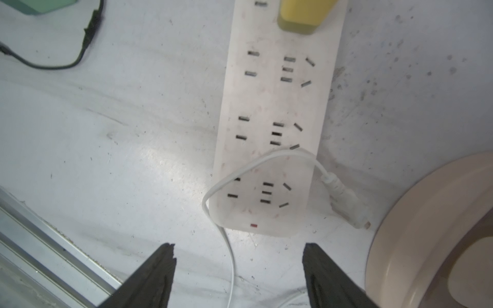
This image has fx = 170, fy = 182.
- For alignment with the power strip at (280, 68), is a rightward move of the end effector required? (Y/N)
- Y
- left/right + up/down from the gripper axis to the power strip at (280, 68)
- Shift 2.6 cm right and 8.3 cm up.
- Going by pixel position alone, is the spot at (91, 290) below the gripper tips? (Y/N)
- Y.
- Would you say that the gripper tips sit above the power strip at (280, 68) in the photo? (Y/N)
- N.
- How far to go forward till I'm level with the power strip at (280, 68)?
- The power strip at (280, 68): 7.4 cm.
